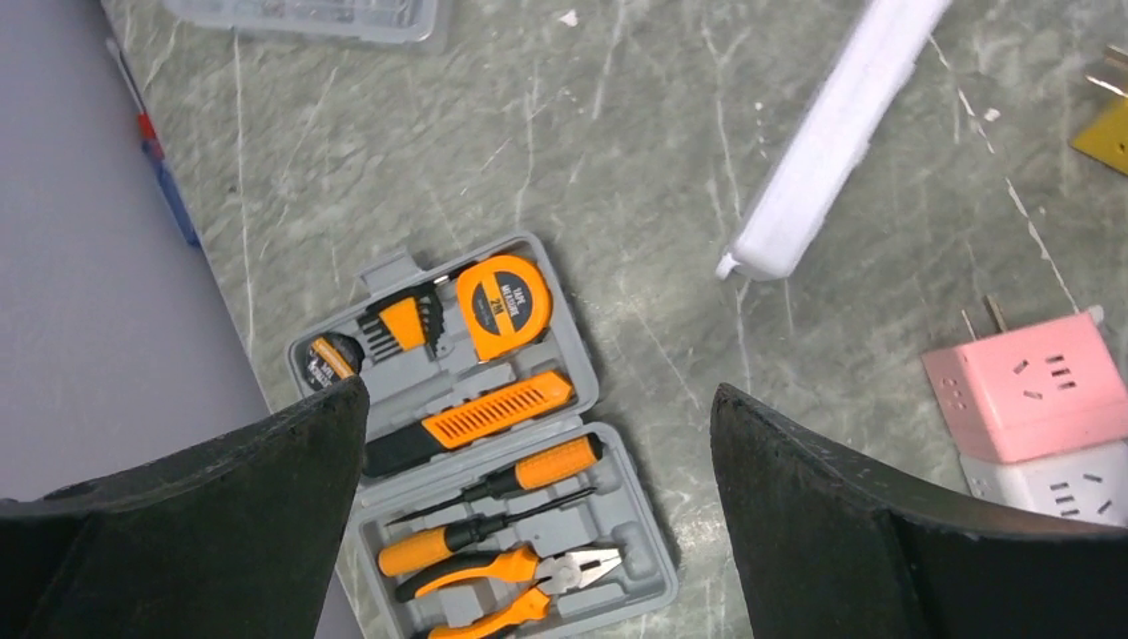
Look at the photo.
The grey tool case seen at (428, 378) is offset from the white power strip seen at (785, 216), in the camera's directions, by 19.8 cm to the left, 8.9 cm down and 11.6 cm forward.
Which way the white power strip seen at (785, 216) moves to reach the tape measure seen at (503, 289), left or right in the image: left.
